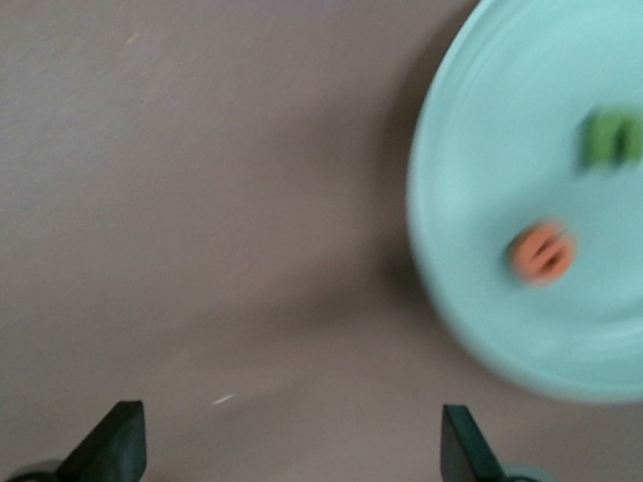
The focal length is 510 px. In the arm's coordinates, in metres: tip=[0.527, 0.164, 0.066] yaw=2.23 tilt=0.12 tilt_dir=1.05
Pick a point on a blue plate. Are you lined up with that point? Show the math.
Blue plate: pixel (621, 13)
Spot straight below the gripper: (298, 327)
Offset right in the image ~ 0.131 m
Offset up in the image ~ 0.134 m
Image right, in the arm's axes = (cos(yaw), sin(yaw)) = (cos(2.23), sin(2.23)) = (-0.612, 0.790)
Image up, in the arm's axes = (-sin(yaw), cos(yaw)) = (-0.790, -0.612)
Move = offset right * image right + offset up * image up = 0.131 * (-0.612, 0.790) + 0.134 * (-0.790, -0.612) = (-0.186, 0.021) m
Goal = tip + move = (0.527, 0.164) + (-0.186, 0.021) = (0.341, 0.185) m
Length of the move = sqrt((-0.186)**2 + 0.021**2) = 0.187 m
Lined up (within 0.02 m)? 0.187 >= 0.02, so no
